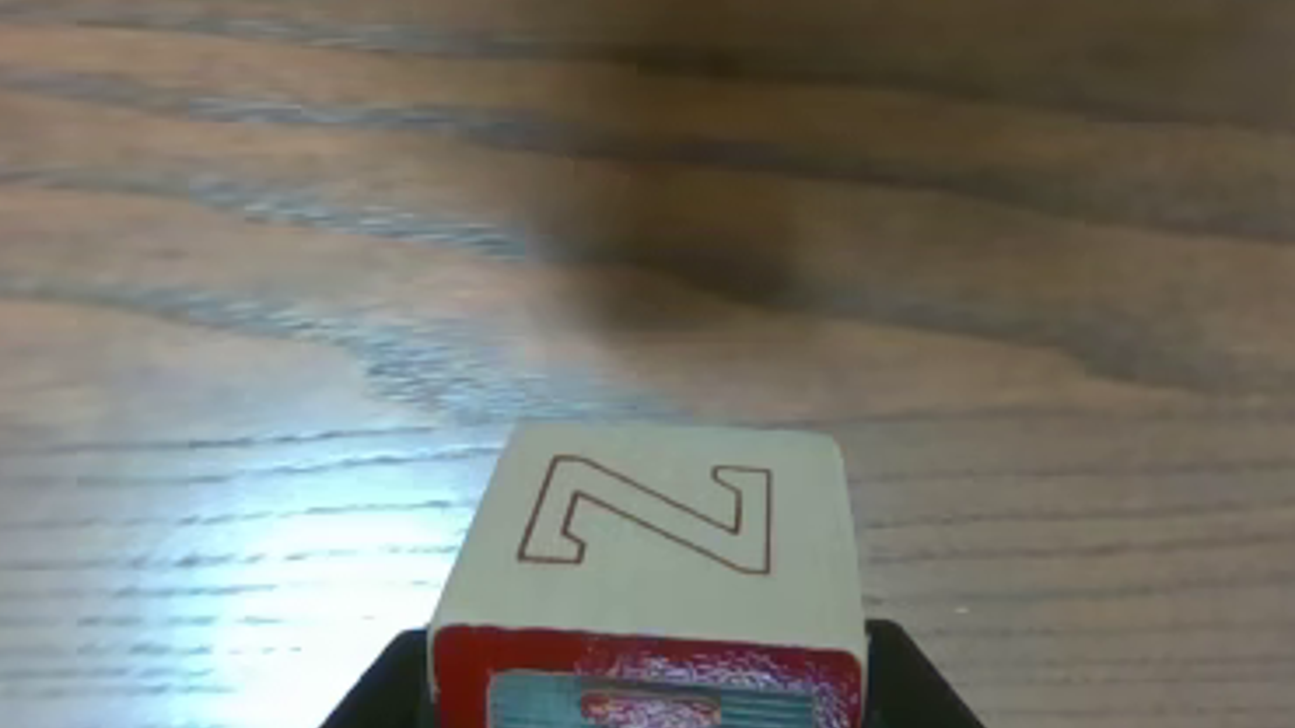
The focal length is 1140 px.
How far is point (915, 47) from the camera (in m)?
0.142
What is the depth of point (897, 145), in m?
0.144
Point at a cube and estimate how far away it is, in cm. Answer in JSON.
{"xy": [649, 649], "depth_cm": 7.5}
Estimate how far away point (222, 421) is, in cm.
14.9
